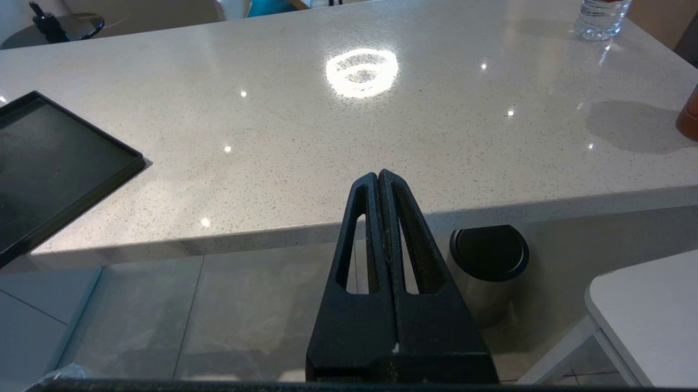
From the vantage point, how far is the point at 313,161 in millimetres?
437

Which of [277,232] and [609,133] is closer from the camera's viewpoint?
[277,232]

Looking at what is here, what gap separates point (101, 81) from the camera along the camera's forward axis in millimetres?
648

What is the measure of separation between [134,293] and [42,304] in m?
0.271

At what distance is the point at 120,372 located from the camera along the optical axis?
3.560 ft

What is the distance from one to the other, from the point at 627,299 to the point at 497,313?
0.694 meters

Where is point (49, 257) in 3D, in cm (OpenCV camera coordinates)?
(-34.2, 6.9, 39.1)

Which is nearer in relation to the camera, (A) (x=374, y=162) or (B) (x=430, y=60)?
(A) (x=374, y=162)

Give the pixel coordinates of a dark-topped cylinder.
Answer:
[489,262]

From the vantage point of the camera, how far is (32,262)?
0.394 m

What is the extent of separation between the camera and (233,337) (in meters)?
1.125

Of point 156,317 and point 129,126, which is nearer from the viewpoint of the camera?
point 129,126

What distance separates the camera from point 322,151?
45.0cm

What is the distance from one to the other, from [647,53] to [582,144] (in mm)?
247

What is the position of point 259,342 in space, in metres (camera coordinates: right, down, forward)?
(-0.292, 0.461, 1.102)

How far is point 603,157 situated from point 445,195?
18.7 centimetres

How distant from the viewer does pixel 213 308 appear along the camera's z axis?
1194mm

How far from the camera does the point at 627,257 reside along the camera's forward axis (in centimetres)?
59.5
